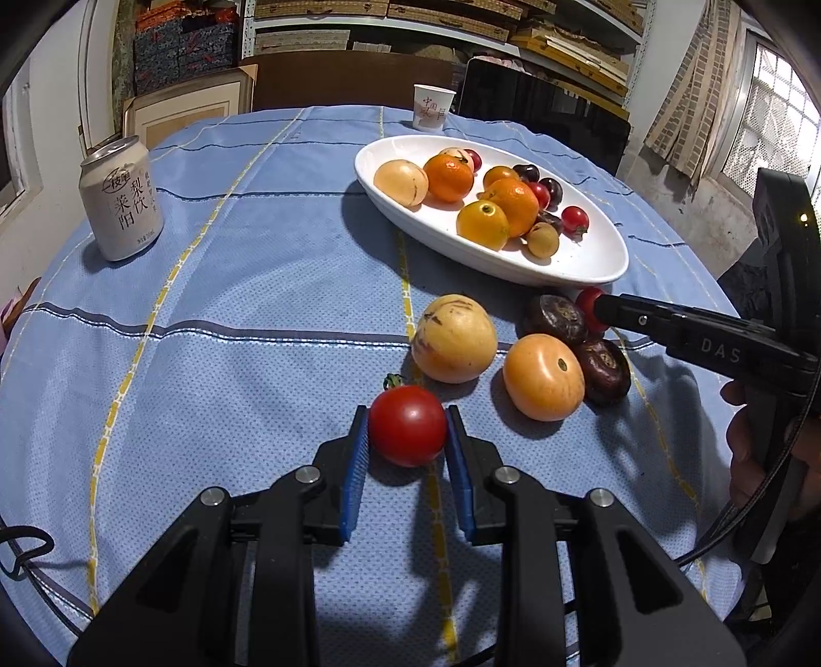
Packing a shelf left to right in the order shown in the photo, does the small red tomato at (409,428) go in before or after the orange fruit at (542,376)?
before
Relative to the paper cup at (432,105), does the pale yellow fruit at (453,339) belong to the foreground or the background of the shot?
the foreground
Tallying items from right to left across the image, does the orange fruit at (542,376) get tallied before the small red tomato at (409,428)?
yes
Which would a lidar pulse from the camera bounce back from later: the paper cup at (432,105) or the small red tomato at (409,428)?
the paper cup
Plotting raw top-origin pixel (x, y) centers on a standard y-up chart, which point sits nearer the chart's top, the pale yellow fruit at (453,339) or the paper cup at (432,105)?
the pale yellow fruit
